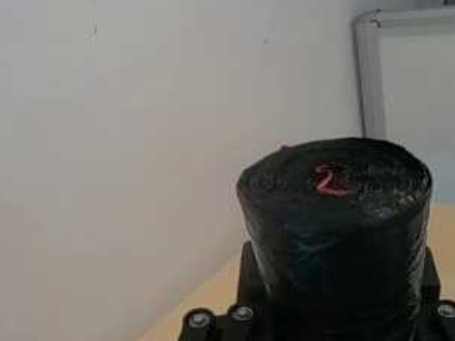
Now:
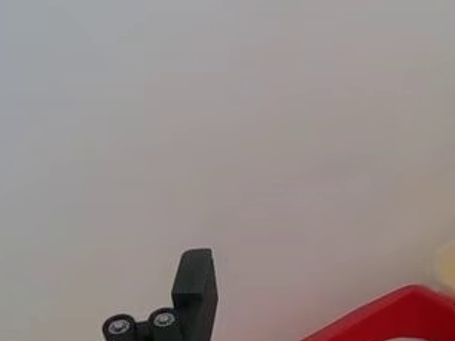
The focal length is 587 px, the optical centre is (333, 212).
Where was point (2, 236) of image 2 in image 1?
out of view
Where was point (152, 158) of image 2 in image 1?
out of view
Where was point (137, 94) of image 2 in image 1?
out of view
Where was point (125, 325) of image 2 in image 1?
on the gripper
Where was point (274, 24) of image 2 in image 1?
out of view
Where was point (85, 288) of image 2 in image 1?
out of view
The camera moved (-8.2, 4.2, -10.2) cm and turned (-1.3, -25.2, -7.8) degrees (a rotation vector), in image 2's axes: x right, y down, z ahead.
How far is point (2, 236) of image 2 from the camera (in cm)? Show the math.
In image 1: out of view, so can't triangulate
Depth ≈ 34.5 cm
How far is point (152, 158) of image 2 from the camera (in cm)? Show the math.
In image 1: out of view, so can't triangulate
Depth ≈ 39.4 cm
